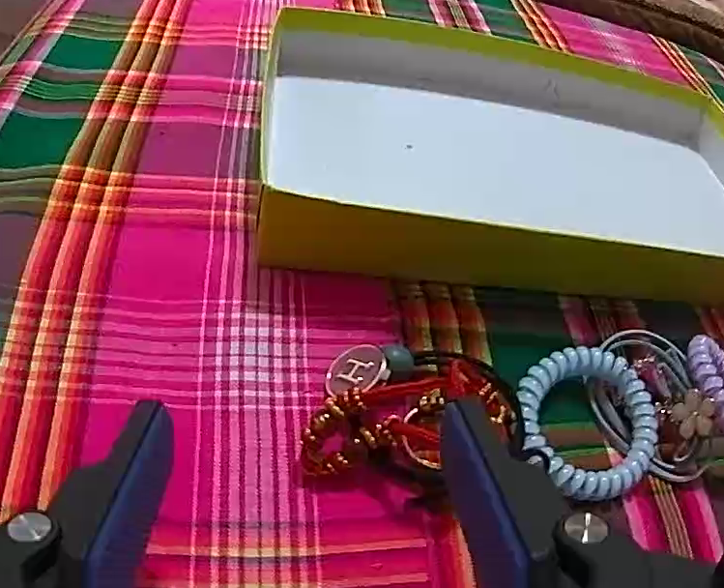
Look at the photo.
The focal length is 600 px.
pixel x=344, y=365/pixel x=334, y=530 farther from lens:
pixel x=344, y=365
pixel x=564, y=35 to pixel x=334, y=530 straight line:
39.6 cm
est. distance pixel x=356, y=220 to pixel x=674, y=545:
15.1 cm
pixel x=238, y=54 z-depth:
29.2 cm
